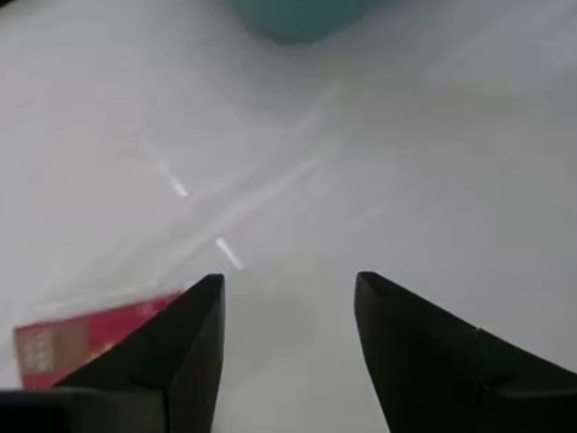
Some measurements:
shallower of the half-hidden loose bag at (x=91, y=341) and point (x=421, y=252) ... the half-hidden loose bag at (x=91, y=341)
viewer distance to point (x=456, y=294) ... 30.5 centimetres
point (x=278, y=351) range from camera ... 28.1 centimetres
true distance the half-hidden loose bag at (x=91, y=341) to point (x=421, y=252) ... 21.3 centimetres
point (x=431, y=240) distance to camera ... 30.9 centimetres
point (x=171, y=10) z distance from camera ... 31.3 centimetres
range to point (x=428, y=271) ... 30.5 centimetres
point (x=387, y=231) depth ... 30.6 centimetres
